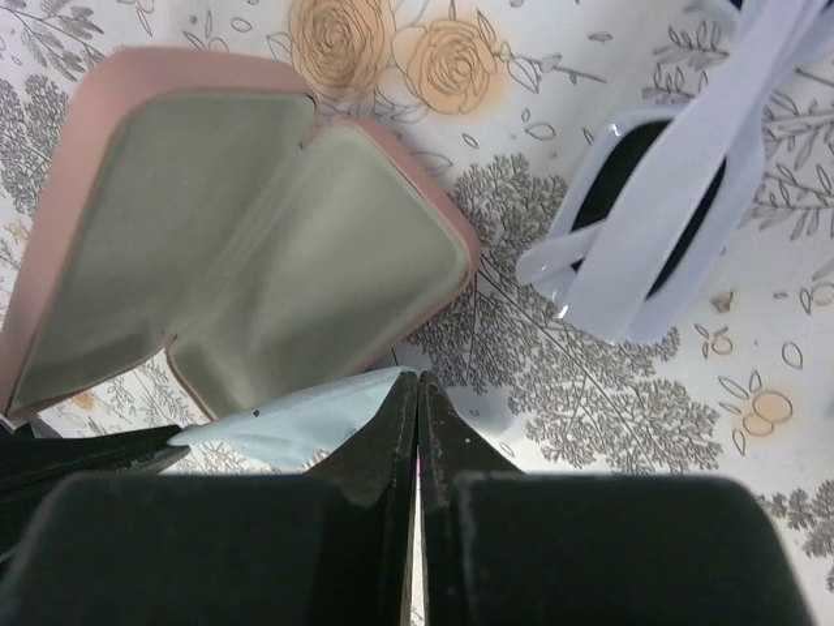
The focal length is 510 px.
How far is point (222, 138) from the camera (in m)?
0.136
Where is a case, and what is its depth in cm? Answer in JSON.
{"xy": [230, 235], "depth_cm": 19.8}
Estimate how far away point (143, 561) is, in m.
0.030
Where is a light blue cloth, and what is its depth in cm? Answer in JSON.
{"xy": [284, 431], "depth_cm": 18.5}
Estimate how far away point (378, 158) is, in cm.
16.6
